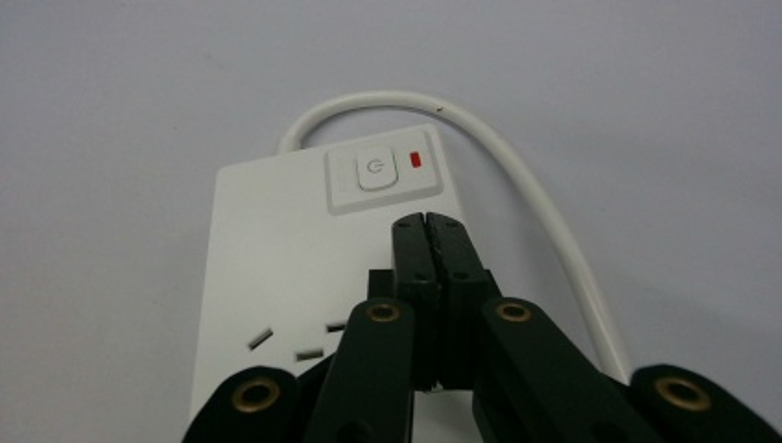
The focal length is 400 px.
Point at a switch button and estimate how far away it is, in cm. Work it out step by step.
Position in the image: (375, 165)
Endpoints: (358, 171), (395, 164)
Size in the image = √((395 − 358)² + (171 − 164)²) = 38 px
Real size ≈ 1.2 cm
Distance from the camera = focal length × real size / size in the image = 400 × 1.2 / 38 = 12.6 cm
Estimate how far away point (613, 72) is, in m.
0.179
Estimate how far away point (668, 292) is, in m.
0.127
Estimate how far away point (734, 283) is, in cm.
12.6
